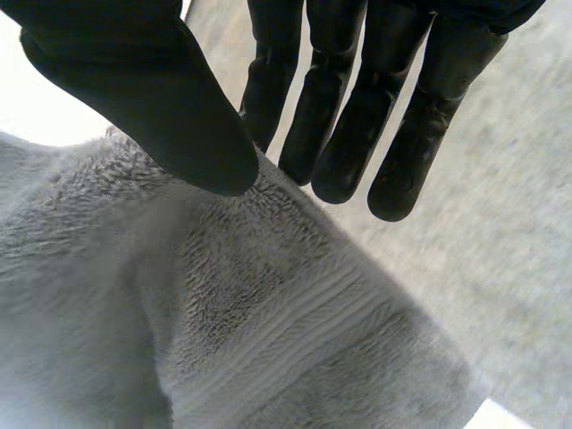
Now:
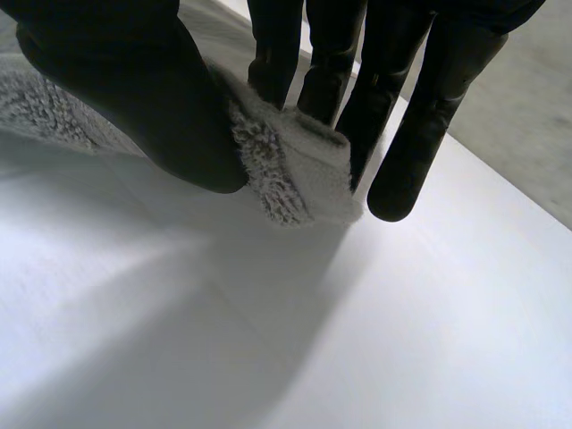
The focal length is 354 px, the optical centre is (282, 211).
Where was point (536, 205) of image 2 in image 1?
[511, 416]
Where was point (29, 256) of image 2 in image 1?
out of view
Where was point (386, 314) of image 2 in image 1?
out of view
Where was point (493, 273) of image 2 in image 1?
out of view
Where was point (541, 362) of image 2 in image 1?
out of view
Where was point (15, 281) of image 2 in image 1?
out of view
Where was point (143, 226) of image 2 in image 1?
out of view
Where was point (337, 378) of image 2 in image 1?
out of view
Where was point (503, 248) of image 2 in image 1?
out of view
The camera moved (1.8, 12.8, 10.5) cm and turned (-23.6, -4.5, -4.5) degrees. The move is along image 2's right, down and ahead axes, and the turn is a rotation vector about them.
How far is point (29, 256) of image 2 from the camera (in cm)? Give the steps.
In image 1: out of view, so can't triangulate
Estimated depth ≈ 14.7 cm
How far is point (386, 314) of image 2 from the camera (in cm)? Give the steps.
In image 1: out of view, so can't triangulate
Estimated depth ≈ 22.0 cm
